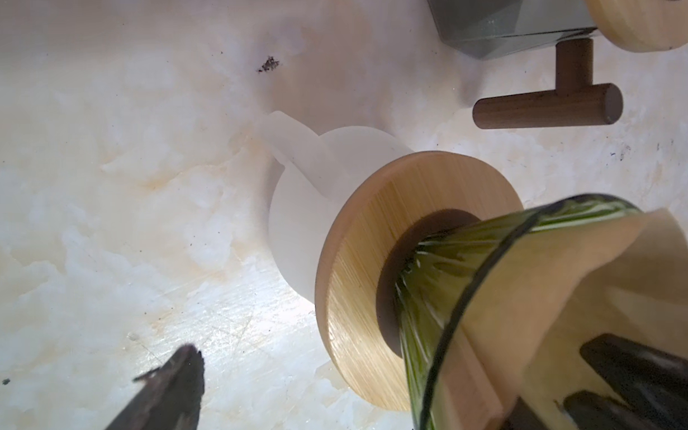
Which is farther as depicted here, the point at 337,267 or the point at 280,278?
the point at 280,278

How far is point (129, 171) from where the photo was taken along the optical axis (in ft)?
0.604

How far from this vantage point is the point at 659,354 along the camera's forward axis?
11.6 centimetres

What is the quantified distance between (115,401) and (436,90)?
258 mm

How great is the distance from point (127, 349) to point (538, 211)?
21.1 cm

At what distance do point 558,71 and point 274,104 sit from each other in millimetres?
155

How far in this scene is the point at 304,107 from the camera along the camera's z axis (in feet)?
0.702

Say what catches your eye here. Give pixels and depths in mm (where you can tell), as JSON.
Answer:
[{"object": "white cup", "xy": [298, 210]}, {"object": "dark wooden handle", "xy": [546, 109], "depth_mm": 205}, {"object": "green glass dripper", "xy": [435, 280]}]

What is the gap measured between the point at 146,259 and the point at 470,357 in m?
0.177

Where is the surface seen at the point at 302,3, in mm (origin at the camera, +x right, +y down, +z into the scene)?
(-23, -113, 198)

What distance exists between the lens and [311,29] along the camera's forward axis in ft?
0.668

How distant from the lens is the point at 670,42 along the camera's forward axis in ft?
0.565

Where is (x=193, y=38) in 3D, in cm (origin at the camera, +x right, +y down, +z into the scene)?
(-7.8, -8.5, 17.9)

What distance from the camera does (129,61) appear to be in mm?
170

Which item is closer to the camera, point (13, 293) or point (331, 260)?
point (331, 260)

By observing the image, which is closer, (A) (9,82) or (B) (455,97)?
(A) (9,82)

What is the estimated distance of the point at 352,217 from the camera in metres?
0.128

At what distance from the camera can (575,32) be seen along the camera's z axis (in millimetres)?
181
